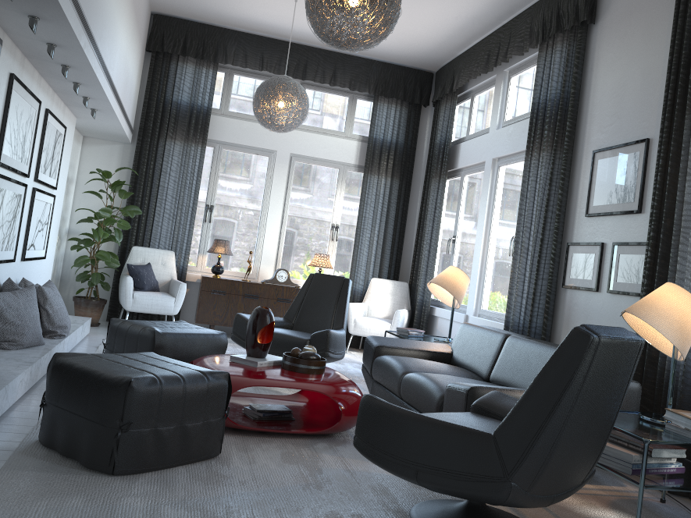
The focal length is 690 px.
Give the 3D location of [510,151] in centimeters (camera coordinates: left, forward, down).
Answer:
(-146, 605, -95)

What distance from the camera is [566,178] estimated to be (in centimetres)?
496

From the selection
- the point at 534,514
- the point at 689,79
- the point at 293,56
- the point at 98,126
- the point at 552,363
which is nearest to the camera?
the point at 552,363

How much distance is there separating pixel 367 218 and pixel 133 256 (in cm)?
255

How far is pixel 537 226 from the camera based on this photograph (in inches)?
202

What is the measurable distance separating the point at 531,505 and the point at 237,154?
5991 mm

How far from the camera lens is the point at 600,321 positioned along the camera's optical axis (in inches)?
175

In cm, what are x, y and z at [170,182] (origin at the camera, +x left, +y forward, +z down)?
(185, 735, -81)

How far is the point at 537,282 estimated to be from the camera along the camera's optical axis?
5.06 meters

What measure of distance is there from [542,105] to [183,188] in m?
3.86

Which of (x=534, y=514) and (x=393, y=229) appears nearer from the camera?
(x=534, y=514)

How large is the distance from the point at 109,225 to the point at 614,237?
4499 millimetres

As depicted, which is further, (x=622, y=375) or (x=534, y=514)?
(x=534, y=514)

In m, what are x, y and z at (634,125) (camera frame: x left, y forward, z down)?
(-1.84, 4.35, -0.85)

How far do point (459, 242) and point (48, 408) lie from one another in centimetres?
487

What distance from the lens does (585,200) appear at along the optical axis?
4783mm

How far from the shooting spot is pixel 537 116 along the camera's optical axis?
5415 mm

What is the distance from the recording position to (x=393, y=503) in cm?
272

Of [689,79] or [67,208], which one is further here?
[67,208]

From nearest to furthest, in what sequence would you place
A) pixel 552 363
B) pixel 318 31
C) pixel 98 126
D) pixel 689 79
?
1. pixel 552 363
2. pixel 318 31
3. pixel 689 79
4. pixel 98 126

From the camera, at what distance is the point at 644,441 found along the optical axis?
8.45ft

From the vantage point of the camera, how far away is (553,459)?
2.22 meters

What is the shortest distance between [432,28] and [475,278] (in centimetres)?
246
